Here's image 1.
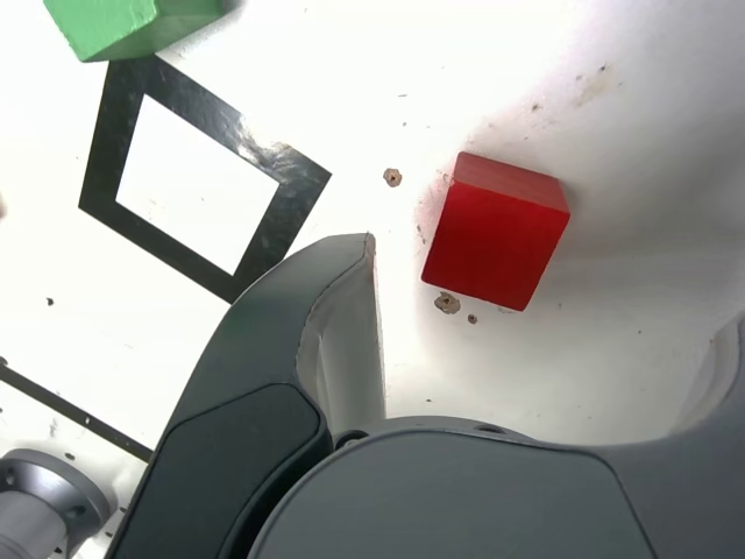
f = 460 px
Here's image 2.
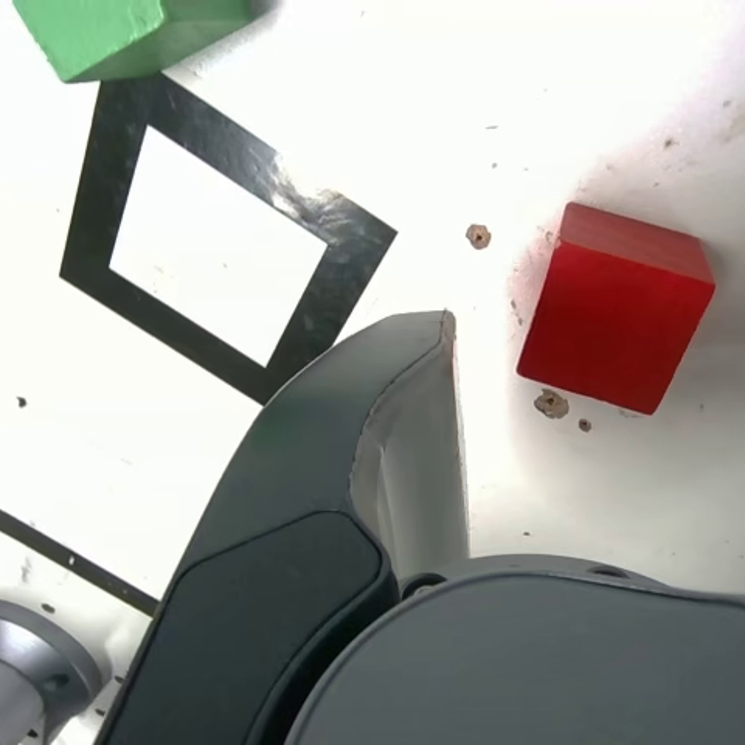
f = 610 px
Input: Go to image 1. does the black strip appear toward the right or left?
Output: left
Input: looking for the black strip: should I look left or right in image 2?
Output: left
